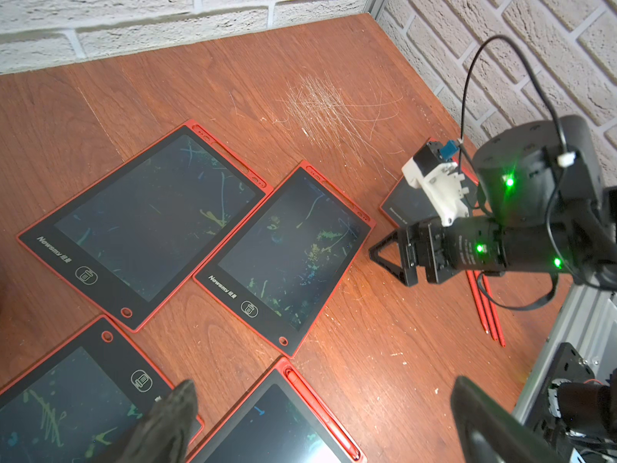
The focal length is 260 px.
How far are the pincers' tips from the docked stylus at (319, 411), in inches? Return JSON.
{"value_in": 9.2}
